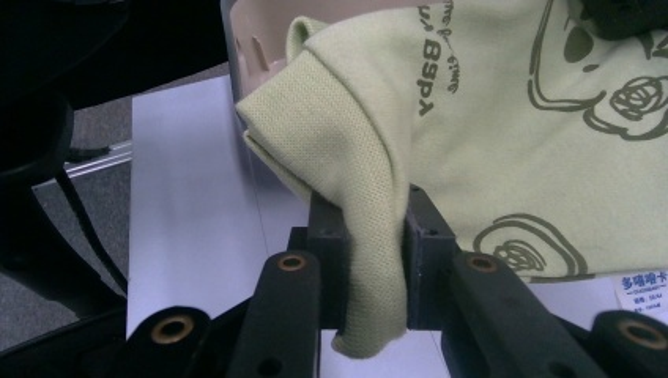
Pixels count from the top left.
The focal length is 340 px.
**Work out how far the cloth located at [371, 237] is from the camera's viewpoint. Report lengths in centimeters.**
Approximately 8.3 cm.

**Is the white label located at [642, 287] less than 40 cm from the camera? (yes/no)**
Yes.

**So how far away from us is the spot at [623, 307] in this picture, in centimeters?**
Approximately 21.9 cm.

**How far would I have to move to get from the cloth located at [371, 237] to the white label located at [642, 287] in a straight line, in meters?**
Approximately 0.244 m.

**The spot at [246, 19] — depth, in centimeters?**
Approximately 31.4 cm.

